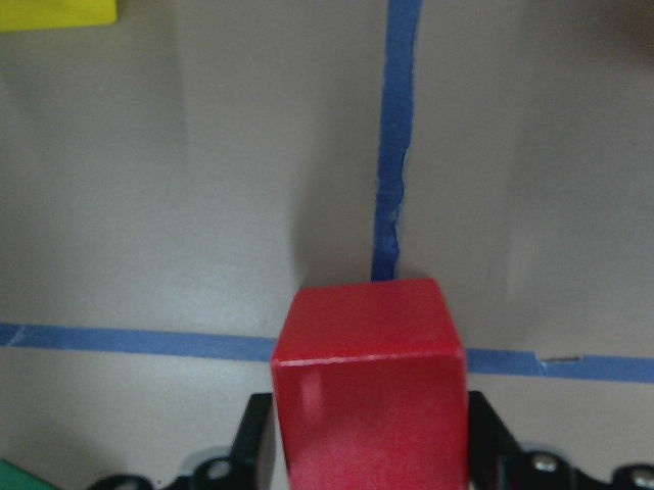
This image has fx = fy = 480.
Tell me whether pixel <206, 285> is closer to the camera than pixel <57, 457>. Write 1 for yes and 0 for no.

1

Tell me whether pixel <456, 103> is closer to the camera than pixel <138, 372>. Write 1 for yes and 0 for no.

1

Tell me whether pixel <562, 209> is closer to the camera than pixel <157, 344>. Write 1 for yes and 0 for no.

1

